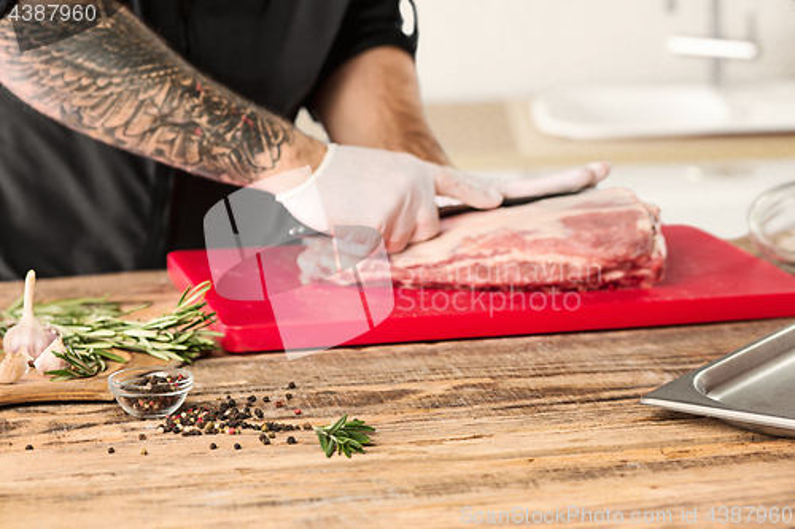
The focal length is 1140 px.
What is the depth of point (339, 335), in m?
0.835
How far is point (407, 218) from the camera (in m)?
0.941
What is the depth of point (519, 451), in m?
0.669
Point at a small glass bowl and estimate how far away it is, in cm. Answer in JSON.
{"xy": [150, 389], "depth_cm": 70.0}
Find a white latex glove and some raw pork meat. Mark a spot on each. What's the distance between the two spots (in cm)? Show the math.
White latex glove: at (380, 196), depth ≈ 93.0 cm
Raw pork meat: at (525, 248), depth ≈ 92.7 cm
Gap in the image plane ≈ 12.6 cm
Depth gap = 93.0 − 92.7 = 0.3 cm
Distance = √(gap in the image plane² + depth gap²) = √(12.6² + 0.3²) = 12.6 cm
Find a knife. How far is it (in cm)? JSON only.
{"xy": [447, 210], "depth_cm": 100.4}
